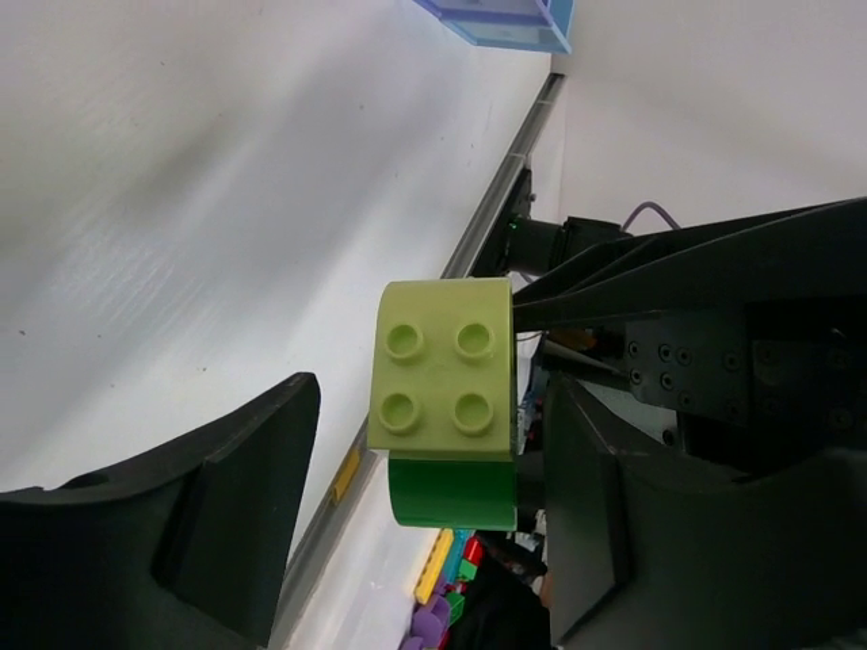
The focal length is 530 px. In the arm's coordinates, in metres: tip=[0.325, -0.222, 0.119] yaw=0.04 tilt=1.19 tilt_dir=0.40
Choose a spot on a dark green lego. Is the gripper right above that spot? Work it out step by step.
Dark green lego: at (454, 492)
Where the gripper would land: (135, 313)
Error right in the picture ≈ -0.020 m, ignoring height (the point only appears right of the landing spot because of the viewpoint)
Error up in the picture ≈ -0.011 m
Picture right, in the arm's axes = (cos(yaw), sin(yaw)) = (cos(0.04), sin(0.04)) = (0.999, 0.040)
Picture up, in the arm's axes = (-sin(yaw), cos(yaw)) = (-0.040, 0.999)
Move = error right × picture right + error up × picture up = -0.020 × (0.999, 0.040) + (-0.011) × (-0.040, 0.999) = (-0.020, -0.012) m
Target = tip + move = (0.325, -0.222) + (-0.020, -0.012) = (0.305, -0.234) m
Distance to move = √((-0.020)² + (-0.012)²) = 0.023 m
Lined up (within 0.02 m)? 0.023 ≥ 0.02, so no
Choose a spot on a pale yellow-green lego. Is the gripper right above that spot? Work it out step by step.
Pale yellow-green lego: at (446, 374)
Where the gripper would land: (135, 313)
Error right in the picture ≈ -0.016 m, ignoring height (the point only appears right of the landing spot because of the viewpoint)
Error up in the picture ≈ 0.021 m, ignoring height (the point only appears below the landing spot because of the viewpoint)
Picture right, in the arm's axes = (cos(yaw), sin(yaw)) = (cos(0.04), sin(0.04)) = (0.999, 0.040)
Picture up, in the arm's axes = (-sin(yaw), cos(yaw)) = (-0.040, 0.999)
Move = error right × picture right + error up × picture up = -0.016 × (0.999, 0.040) + 0.021 × (-0.040, 0.999) = (-0.017, 0.020) m
Target = tip + move = (0.325, -0.222) + (-0.017, 0.020) = (0.308, -0.202) m
Distance to move = √((-0.017)² + 0.020²) = 0.026 m
Lined up (within 0.02 m)? 0.026 ≥ 0.02, so no
